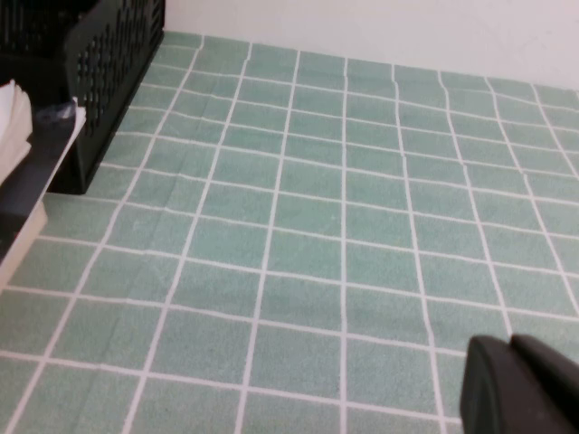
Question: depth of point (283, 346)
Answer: 283 mm

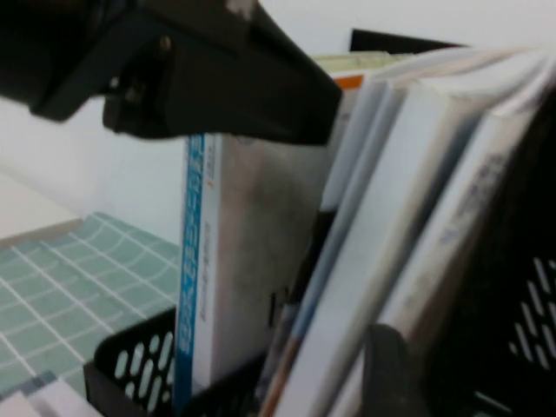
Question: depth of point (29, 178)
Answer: 890 mm

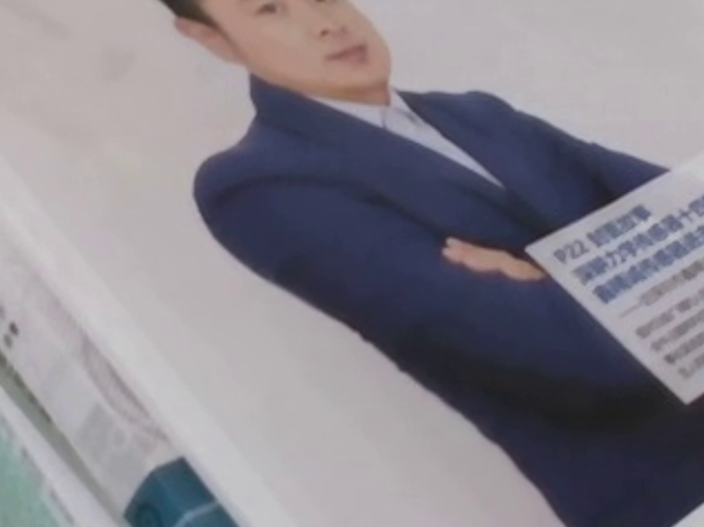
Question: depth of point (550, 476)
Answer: 246 mm

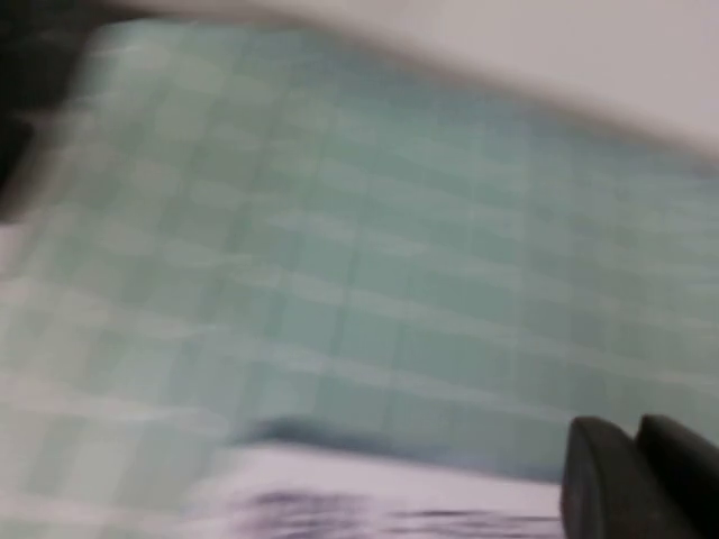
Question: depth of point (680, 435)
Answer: 105 mm

